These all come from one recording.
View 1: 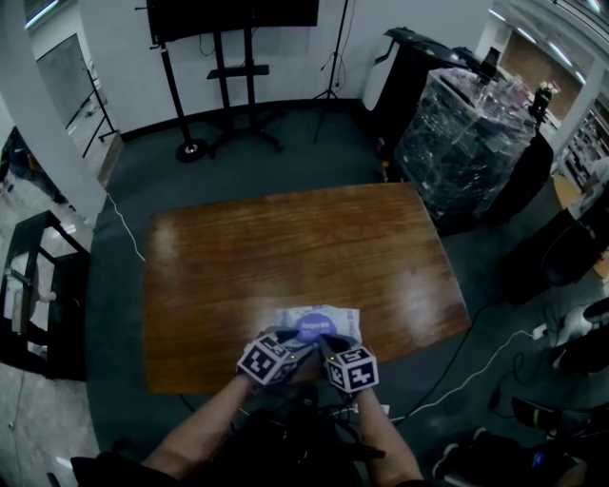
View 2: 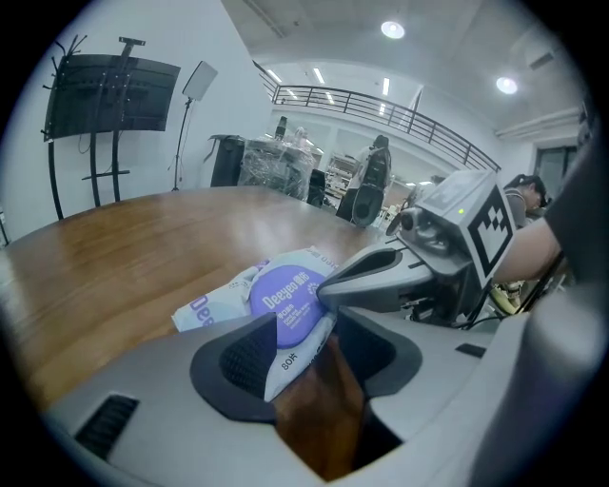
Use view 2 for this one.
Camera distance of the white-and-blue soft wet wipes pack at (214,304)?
Roughly 10.6 cm

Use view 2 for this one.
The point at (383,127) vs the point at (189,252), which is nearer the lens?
The point at (189,252)

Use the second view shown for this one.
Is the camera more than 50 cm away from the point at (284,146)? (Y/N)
Y

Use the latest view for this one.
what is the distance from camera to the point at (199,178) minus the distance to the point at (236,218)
Roughly 133.7 cm

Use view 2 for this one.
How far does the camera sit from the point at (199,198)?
Roughly 33.9 cm

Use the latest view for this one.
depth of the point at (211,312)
Roughly 10.1 cm

